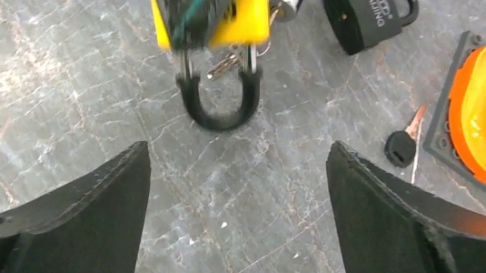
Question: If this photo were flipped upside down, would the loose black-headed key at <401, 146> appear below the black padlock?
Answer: no

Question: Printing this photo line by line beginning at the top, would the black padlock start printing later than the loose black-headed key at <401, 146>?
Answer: no

